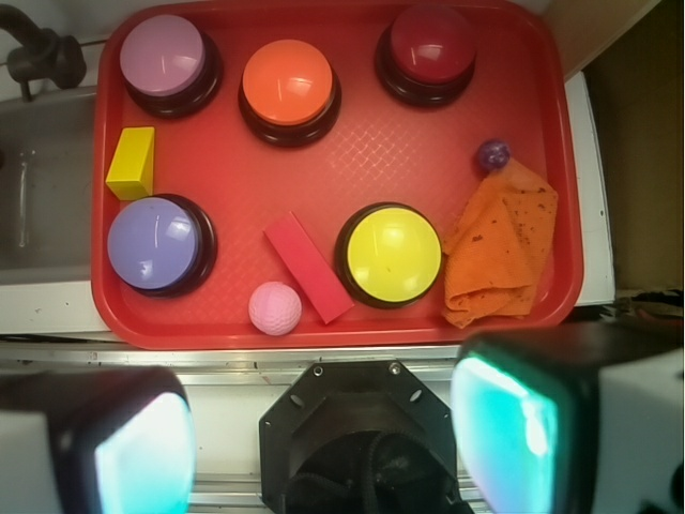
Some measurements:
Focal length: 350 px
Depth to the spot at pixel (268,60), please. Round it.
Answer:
Depth: 27 cm.
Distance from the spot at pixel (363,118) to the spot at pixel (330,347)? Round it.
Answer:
approx 20 cm
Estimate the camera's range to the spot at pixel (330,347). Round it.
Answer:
29 cm, roughly.
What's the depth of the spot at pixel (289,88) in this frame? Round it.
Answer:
Depth: 27 cm.
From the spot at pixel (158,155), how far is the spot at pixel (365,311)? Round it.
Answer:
Best guess: 22 cm.
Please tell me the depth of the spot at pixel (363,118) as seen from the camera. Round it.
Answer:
I'd say 30 cm.
